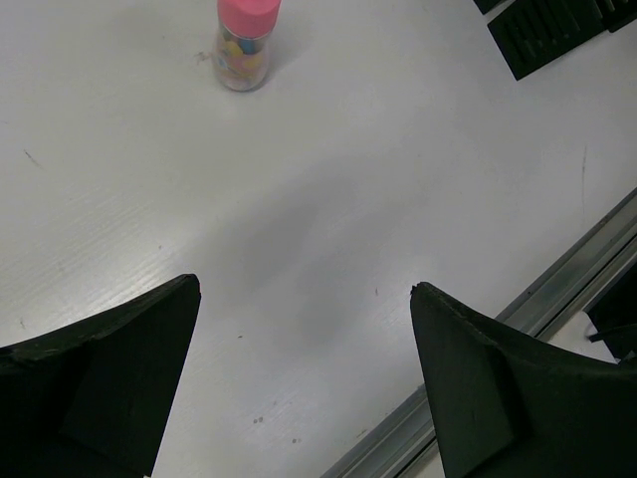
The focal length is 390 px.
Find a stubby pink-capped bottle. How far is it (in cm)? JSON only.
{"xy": [246, 20], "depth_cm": 25.8}
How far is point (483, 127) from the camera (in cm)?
43.9
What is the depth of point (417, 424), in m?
0.400
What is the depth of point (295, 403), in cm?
36.6
